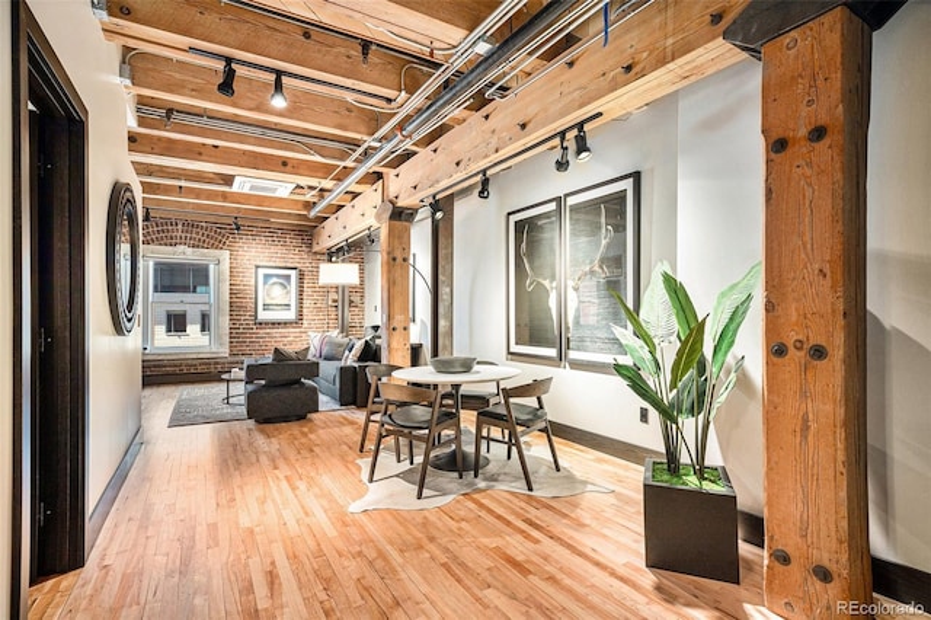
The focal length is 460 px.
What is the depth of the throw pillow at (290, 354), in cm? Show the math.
Edge pixels: (272, 354), (307, 355)
Actual span ≈ 38.4 cm
Span in pixels = √((307 - 272)² + (355 - 354)²) = 35 px
Depth = focal length · actual span / span in pixels = 460 · 38.4 / 35 = 504.7 cm
